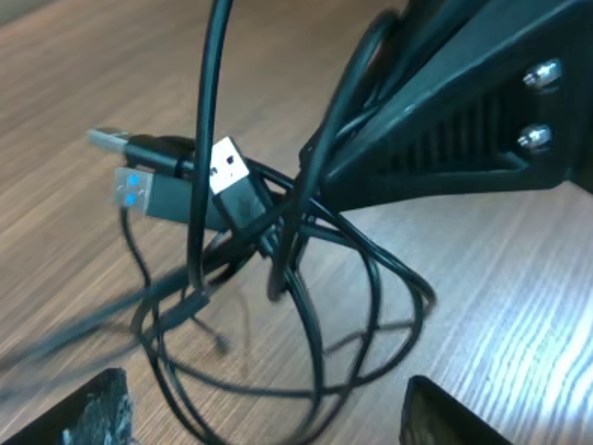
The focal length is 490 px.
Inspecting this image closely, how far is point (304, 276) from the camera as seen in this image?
0.431 metres

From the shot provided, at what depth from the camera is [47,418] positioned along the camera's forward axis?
69 mm

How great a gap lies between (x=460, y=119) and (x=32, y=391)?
1.083 feet

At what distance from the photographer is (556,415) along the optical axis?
0.453m

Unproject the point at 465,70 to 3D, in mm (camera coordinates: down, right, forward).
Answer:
(-38, 41, 122)

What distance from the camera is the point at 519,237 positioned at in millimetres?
532

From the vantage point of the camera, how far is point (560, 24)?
118 millimetres

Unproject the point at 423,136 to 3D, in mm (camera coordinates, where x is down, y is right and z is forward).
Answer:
(-24, 34, 136)

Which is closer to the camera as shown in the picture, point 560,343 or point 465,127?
point 465,127

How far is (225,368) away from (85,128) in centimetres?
24.2

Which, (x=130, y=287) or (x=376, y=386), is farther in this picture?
(x=376, y=386)

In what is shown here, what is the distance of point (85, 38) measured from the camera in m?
0.466

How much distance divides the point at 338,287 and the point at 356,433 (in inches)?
4.75

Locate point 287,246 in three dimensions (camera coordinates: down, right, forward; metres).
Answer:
(0.007, -0.003, 0.137)

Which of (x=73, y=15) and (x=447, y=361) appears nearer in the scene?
(x=447, y=361)

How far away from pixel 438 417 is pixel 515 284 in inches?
18.53

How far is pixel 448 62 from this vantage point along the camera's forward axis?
124 millimetres

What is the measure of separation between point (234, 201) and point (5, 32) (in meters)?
0.429

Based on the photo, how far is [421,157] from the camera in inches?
5.59

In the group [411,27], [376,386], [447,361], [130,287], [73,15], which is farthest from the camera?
[73,15]

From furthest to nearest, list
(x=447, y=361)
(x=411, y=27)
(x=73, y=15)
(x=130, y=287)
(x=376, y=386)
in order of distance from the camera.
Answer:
(x=73, y=15) > (x=447, y=361) > (x=376, y=386) > (x=130, y=287) > (x=411, y=27)

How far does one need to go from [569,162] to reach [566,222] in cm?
47.2

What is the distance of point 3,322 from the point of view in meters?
0.340
